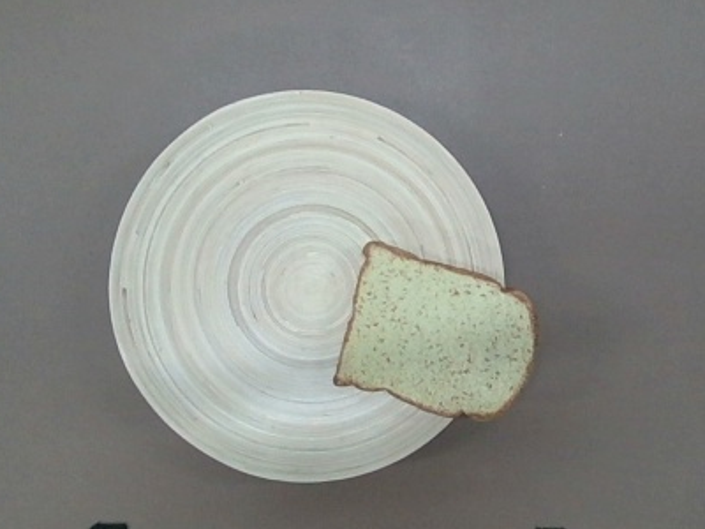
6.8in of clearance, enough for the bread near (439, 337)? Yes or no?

Yes

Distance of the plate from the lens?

I'd say 21.0in.

